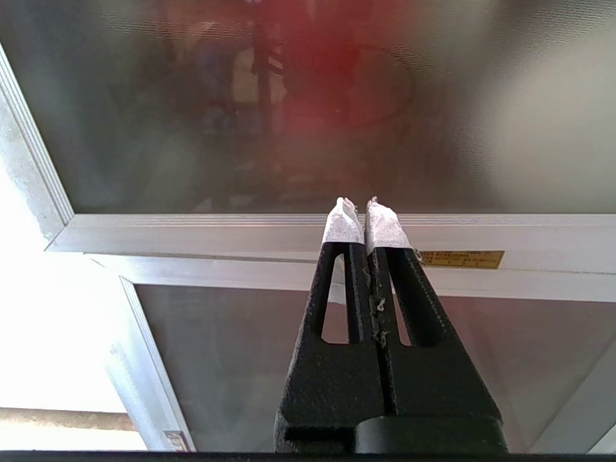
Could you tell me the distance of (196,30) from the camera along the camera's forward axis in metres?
0.260

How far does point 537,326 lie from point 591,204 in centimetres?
12.6

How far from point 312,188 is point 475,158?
0.124 meters

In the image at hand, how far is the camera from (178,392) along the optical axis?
0.490 meters

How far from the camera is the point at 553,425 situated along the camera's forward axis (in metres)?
0.486

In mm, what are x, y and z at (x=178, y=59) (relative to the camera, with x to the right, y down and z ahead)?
(-84, -112, 271)

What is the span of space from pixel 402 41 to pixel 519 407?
42.9 cm

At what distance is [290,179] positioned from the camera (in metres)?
0.322

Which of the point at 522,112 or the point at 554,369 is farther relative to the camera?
the point at 554,369

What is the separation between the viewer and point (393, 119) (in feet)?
0.931

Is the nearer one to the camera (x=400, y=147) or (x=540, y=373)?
(x=400, y=147)

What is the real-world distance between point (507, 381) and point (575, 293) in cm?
14.8

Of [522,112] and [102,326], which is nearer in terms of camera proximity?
[522,112]

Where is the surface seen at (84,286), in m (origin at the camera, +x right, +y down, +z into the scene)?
(-0.200, 0.050, 0.376)

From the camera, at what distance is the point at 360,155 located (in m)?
0.302

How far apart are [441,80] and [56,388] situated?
1.019m

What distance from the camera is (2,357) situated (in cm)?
85.0

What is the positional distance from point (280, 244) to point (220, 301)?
0.269ft

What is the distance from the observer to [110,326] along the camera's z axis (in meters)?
0.409

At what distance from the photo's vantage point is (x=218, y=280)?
1.155 feet

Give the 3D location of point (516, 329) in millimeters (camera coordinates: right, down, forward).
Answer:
(194, 92, 372)
